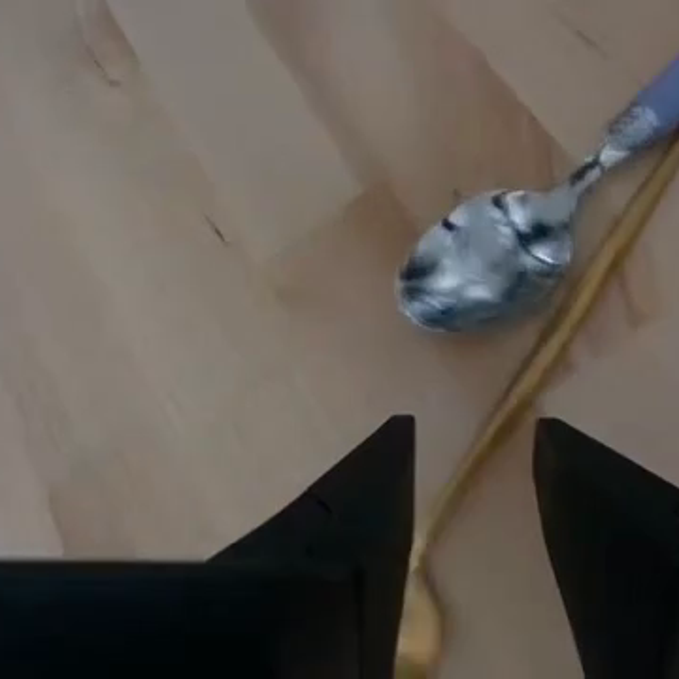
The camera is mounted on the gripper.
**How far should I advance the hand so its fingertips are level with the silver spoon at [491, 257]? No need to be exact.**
Looks like 6 cm.

